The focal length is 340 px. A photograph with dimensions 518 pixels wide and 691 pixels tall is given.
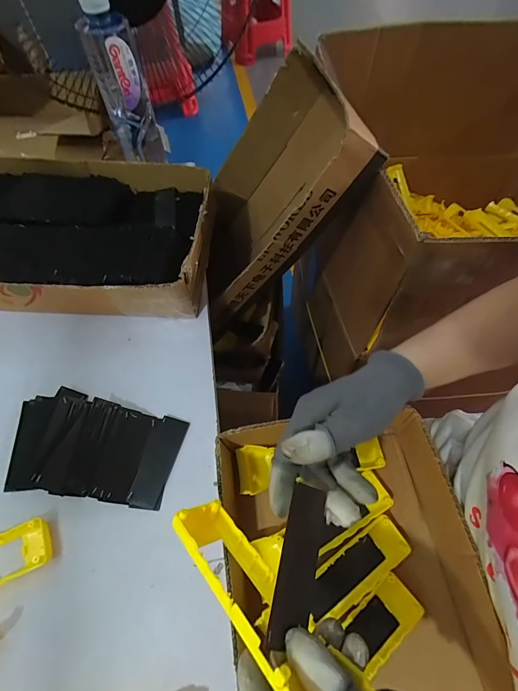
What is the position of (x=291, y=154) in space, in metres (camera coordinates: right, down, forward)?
(0.049, -0.287, 0.521)

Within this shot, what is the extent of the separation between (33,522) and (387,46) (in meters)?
0.92

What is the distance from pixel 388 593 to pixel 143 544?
244mm

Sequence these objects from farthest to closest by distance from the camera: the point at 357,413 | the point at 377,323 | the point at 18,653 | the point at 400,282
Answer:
the point at 377,323 > the point at 400,282 > the point at 18,653 > the point at 357,413

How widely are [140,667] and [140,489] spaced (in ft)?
0.47

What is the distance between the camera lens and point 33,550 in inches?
12.44

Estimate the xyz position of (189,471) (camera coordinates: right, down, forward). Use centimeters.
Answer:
(-7.4, 13.4, 36.1)

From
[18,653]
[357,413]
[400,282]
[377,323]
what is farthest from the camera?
[377,323]

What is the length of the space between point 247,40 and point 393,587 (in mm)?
2912

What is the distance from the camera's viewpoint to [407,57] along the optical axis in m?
0.68

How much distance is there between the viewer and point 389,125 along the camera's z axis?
0.93m

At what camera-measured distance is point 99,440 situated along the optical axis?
36.2 centimetres

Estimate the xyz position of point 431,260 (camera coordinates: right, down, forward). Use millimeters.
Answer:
(190, -93, 371)

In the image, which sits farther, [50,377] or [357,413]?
[50,377]

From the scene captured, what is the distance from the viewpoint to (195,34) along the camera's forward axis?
2.19 metres

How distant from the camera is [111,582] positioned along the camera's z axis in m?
0.31

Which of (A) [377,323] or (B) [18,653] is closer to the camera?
(B) [18,653]

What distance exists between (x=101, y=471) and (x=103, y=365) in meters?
0.13

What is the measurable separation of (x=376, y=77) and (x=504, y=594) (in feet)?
3.01

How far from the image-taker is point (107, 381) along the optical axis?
0.41m

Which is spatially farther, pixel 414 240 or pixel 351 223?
pixel 351 223

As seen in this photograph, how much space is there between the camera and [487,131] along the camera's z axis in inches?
34.92

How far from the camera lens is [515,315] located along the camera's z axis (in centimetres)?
28.9
